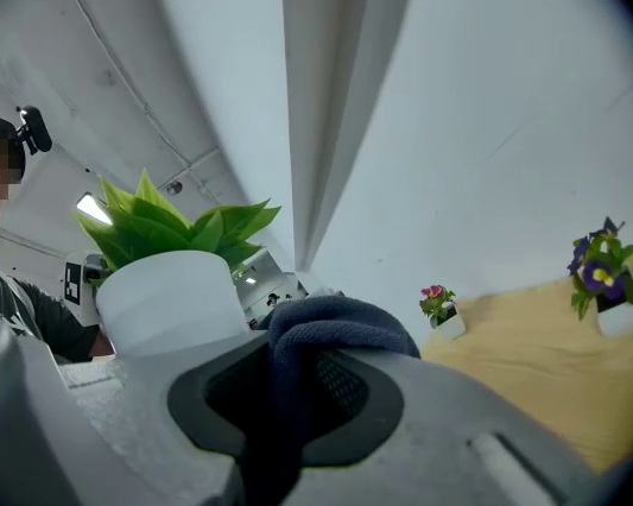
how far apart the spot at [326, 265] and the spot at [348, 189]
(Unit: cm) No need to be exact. ~114 cm
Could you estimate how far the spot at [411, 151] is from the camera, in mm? ~393 mm
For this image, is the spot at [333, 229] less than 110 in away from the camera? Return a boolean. true
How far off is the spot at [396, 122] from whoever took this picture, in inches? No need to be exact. ~15 in
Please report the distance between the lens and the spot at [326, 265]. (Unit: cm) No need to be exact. ~178 cm
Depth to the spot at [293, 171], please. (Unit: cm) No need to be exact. ~66 cm
